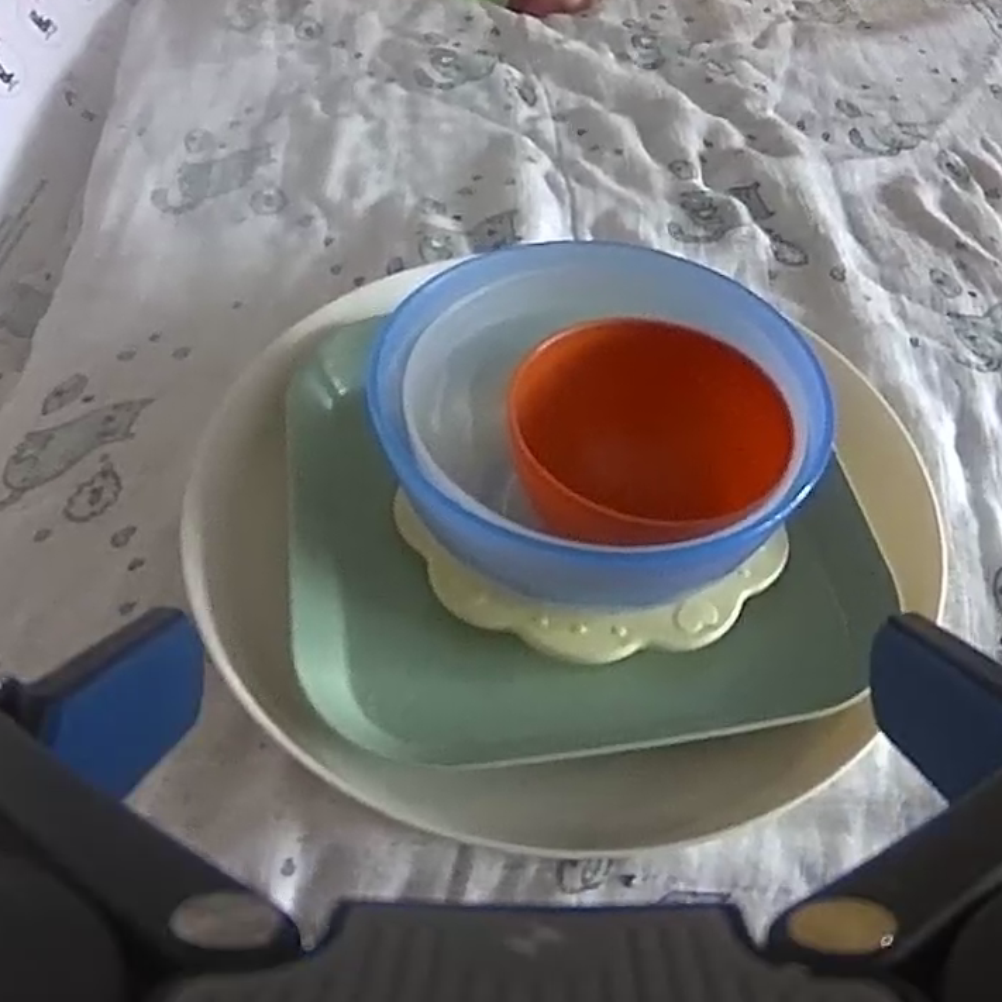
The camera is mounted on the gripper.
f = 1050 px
Given the location of the orange bowl at column 643, row 430, what camera-frame translation (left/right, up/down, forward/back) would bring the cream round plate at column 674, row 792 to it? Roughly is fine. -> 0.00 m to the left; 0.08 m up; 0.04 m forward
Considering only width, is the orange bowl at column 643, row 430 too wide to pass between fingers opened to 0.2 m? Answer yes or no. -> no
